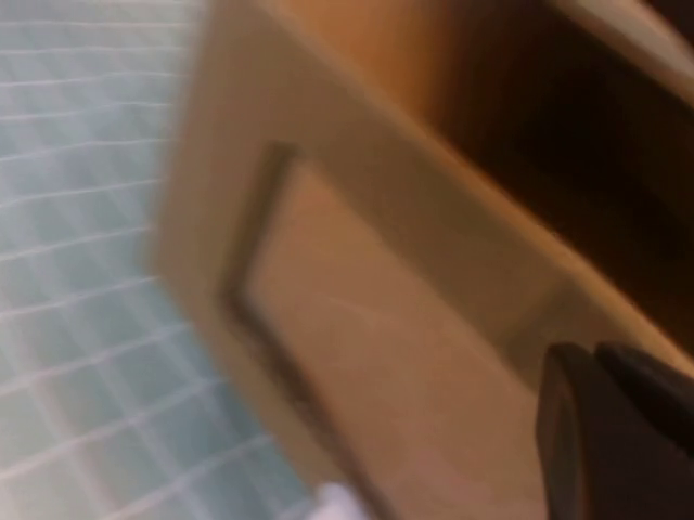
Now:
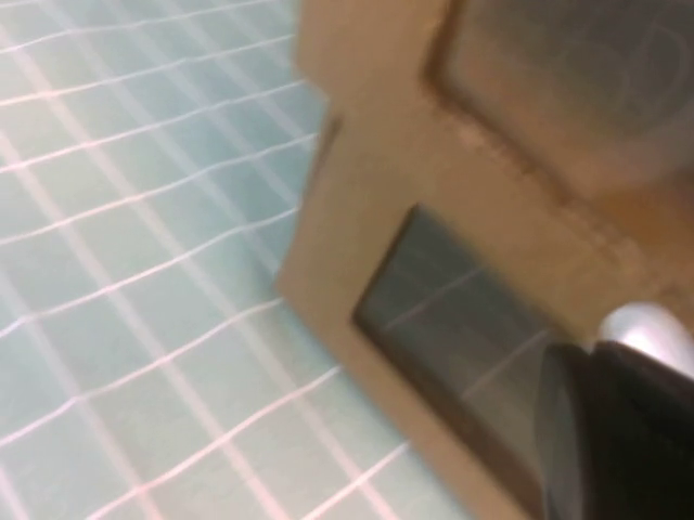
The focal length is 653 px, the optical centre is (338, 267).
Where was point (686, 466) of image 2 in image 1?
on the gripper
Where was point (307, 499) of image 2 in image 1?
out of view
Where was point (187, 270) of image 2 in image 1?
[165, 343]
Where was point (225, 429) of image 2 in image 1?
[194, 469]
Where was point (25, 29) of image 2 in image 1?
[33, 138]
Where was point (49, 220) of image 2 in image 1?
[55, 296]
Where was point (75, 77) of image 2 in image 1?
[75, 181]
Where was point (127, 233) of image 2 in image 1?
[118, 311]
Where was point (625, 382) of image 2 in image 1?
on the gripper
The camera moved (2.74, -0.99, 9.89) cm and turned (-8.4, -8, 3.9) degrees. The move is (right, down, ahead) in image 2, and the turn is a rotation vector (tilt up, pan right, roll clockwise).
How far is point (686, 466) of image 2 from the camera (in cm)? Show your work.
Same point in image 1: it moves with the camera, so can't triangulate
Depth by eye ≈ 6.5 cm
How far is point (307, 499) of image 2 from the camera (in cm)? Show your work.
Same point in image 1: out of view, so can't triangulate
Depth by eye ≈ 27.2 cm
